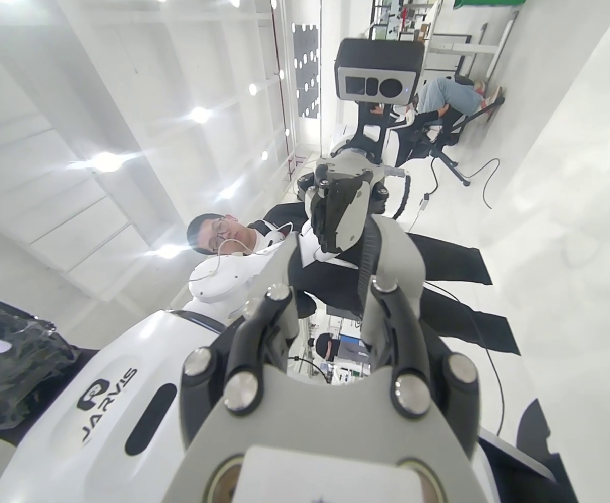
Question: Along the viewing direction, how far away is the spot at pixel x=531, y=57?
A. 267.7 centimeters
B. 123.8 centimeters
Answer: B.

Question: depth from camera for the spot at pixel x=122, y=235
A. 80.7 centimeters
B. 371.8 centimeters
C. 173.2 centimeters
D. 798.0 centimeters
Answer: B.

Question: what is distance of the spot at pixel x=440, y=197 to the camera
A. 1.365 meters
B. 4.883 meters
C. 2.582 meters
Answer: C.

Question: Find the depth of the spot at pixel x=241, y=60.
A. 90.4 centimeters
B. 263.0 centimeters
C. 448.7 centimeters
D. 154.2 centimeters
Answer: C.

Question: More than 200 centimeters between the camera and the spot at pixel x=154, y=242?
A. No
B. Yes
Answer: B.

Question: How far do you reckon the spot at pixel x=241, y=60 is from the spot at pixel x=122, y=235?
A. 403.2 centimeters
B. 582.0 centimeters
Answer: A.

